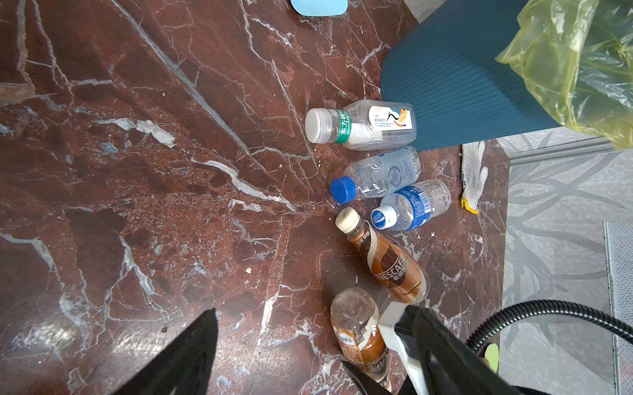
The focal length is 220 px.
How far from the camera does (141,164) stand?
19.9 cm

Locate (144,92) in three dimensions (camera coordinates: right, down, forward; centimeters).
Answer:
(-15.7, -8.9, 20.4)

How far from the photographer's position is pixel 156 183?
0.204m

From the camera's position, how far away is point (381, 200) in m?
0.375

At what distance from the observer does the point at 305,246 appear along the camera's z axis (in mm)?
287

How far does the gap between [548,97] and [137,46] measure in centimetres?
39.8

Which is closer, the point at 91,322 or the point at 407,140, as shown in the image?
the point at 91,322

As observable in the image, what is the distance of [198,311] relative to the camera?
21.5cm

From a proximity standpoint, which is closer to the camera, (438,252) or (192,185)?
(192,185)

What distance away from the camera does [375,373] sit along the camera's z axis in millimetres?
267

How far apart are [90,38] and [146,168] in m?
0.108

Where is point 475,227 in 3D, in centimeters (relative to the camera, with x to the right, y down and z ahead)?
(41.5, 7.6, 57.5)

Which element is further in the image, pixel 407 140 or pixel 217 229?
pixel 407 140

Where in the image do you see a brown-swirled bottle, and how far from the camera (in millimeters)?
[386, 263], 301 millimeters

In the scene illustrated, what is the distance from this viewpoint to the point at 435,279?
0.451 meters

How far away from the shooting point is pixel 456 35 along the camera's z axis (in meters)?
0.284

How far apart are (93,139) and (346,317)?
0.292m
